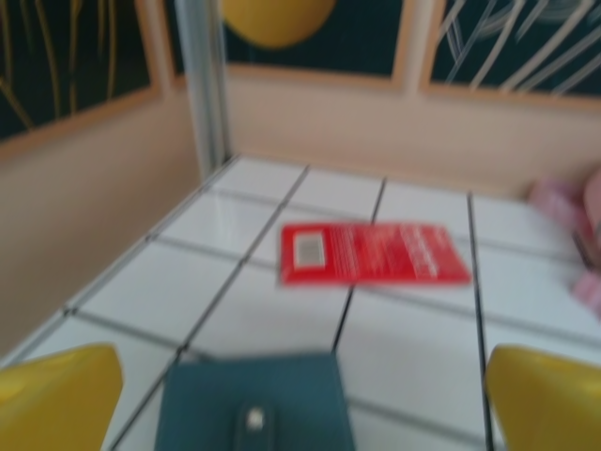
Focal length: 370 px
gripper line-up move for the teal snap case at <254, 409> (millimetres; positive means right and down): [-26, 107]
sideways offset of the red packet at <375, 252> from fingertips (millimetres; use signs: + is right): 66
